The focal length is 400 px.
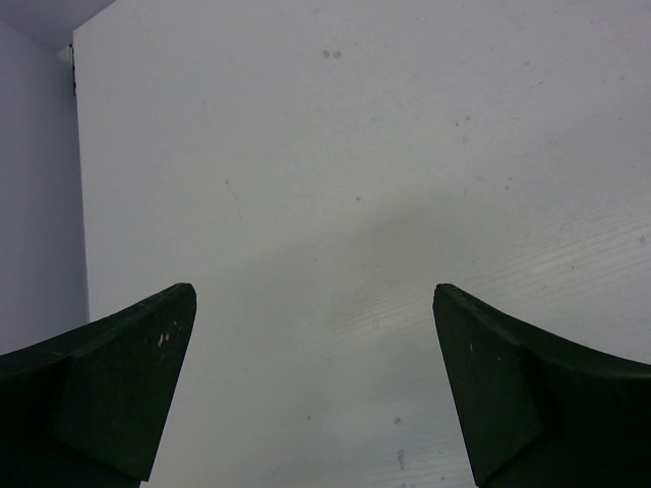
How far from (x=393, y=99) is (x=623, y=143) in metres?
0.15

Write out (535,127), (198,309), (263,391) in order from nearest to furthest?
(535,127), (263,391), (198,309)

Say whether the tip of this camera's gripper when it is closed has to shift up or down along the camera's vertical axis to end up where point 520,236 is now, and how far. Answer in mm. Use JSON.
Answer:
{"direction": "up", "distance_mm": 24}

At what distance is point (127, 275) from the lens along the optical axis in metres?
0.37

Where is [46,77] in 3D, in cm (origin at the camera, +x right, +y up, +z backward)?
(-35.1, 21.4, -48.8)

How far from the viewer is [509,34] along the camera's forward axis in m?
0.28

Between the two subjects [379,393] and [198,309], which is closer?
[379,393]

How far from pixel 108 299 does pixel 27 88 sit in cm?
28.8

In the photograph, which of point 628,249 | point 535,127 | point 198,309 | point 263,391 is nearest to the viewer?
point 628,249

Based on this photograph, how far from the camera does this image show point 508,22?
0.28m

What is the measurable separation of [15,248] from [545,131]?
0.47m

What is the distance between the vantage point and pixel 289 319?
29.6 centimetres

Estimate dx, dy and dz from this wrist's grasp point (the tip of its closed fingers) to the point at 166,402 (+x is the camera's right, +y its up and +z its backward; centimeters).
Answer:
(-4.5, -3.2, 2.5)

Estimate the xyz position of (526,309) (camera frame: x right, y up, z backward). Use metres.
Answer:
(0.118, -0.036, -0.236)

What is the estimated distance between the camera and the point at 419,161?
282 mm

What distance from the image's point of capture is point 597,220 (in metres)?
0.23

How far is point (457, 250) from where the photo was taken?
0.26 m

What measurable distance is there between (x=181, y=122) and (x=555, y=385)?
39.6 cm

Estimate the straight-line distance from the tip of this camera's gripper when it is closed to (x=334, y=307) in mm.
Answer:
137

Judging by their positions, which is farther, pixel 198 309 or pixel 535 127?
pixel 198 309

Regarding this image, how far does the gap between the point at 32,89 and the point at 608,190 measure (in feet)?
1.92

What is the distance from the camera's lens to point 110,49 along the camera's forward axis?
461mm

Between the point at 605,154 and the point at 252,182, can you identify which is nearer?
the point at 605,154

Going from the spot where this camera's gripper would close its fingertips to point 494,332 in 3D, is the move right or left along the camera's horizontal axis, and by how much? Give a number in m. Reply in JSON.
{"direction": "right", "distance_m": 0.046}

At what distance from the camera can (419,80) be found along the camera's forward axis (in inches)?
11.67

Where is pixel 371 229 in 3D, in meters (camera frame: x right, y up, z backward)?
(0.031, 0.014, -0.286)

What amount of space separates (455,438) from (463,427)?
135 mm
